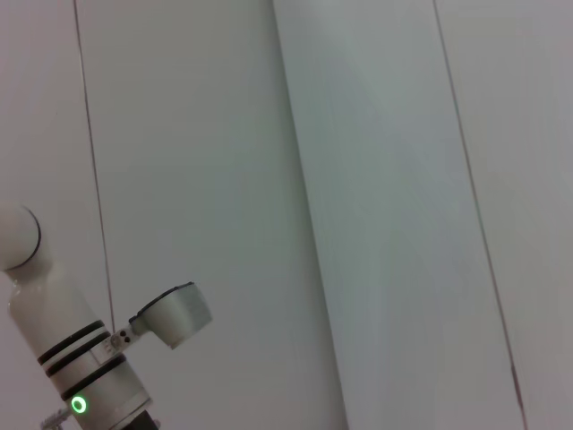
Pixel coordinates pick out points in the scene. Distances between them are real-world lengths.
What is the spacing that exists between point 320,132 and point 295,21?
0.200 metres

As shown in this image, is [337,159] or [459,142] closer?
[459,142]

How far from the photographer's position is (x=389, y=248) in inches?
30.85

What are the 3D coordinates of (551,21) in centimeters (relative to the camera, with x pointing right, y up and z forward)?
(27.5, 20.8, 58.1)

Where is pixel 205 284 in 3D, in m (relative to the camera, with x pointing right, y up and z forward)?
(-0.139, -0.108, 0.864)

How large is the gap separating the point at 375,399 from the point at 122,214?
1.555ft

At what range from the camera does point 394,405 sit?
78.5 cm

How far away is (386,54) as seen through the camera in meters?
0.784

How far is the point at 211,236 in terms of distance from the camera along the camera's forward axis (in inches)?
34.40

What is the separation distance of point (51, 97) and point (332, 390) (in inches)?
24.85

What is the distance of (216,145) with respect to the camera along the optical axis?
0.886 m

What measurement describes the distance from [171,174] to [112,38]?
0.772 feet

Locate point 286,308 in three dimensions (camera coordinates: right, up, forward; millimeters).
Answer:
(-9, -150, 881)

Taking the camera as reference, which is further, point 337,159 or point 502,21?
point 337,159

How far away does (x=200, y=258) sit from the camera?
86.6cm

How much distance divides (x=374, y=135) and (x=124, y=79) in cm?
40.6

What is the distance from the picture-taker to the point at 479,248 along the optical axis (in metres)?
0.656

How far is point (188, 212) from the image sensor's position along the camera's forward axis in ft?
2.854

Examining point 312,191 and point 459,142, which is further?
point 312,191

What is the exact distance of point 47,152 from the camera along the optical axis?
0.817 metres

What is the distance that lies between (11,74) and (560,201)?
766 millimetres
